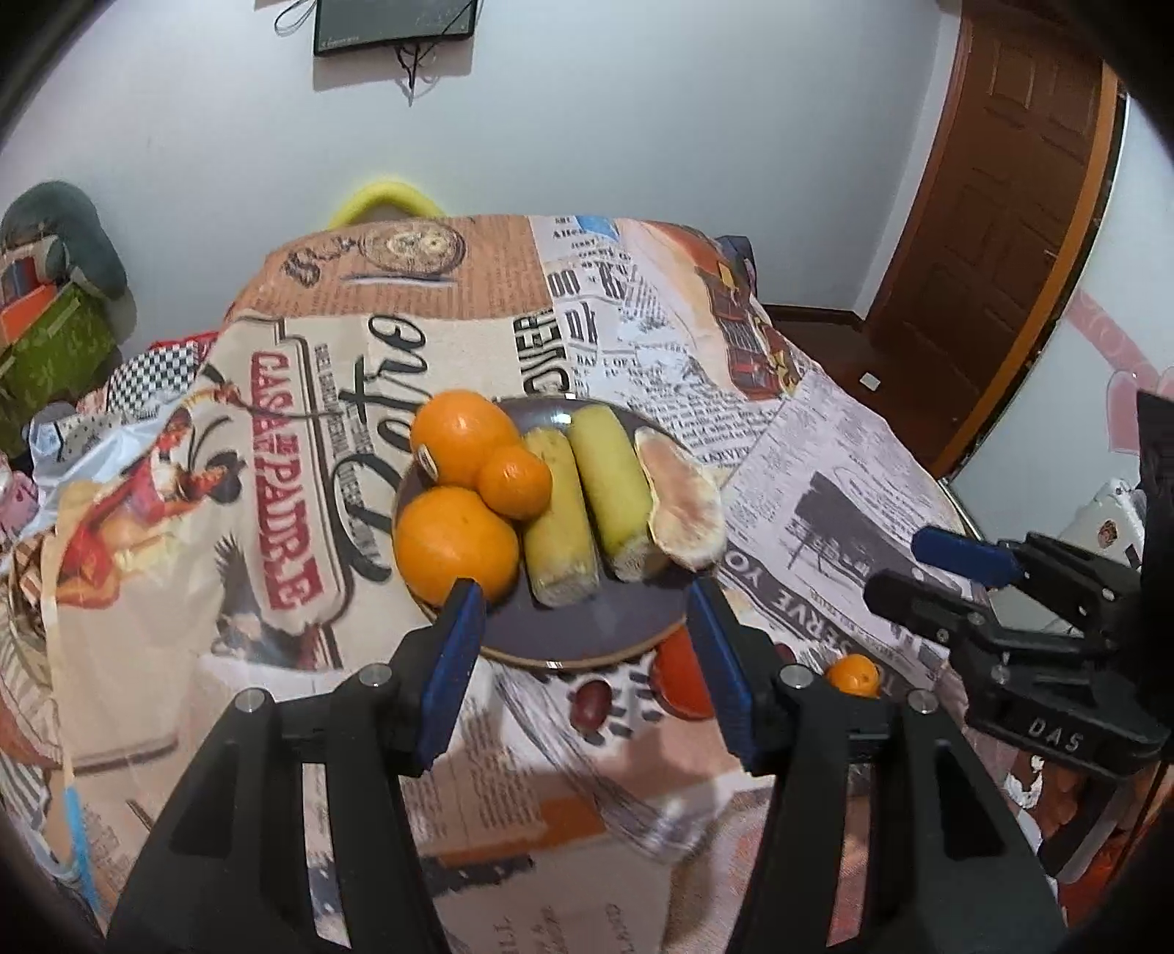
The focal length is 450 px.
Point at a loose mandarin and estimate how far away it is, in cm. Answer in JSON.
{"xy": [852, 674], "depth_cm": 20.2}
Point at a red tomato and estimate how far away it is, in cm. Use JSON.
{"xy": [683, 679], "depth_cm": 18.4}
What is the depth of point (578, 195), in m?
1.16
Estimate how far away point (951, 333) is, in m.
1.41
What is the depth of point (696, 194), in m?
1.26
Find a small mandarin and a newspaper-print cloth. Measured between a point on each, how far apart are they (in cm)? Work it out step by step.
Small mandarin: pixel (513, 483), depth ~ 21.3 cm
Newspaper-print cloth: pixel (808, 470), depth ~ 33.2 cm
Offset across the image ~ 21.2 cm
Depth offset = 33.2 - 21.3 = 11.9 cm
Straight-line distance = sqrt(offset across the image**2 + depth offset**2) = sqrt(21.2**2 + 11.9**2) = 24.3 cm
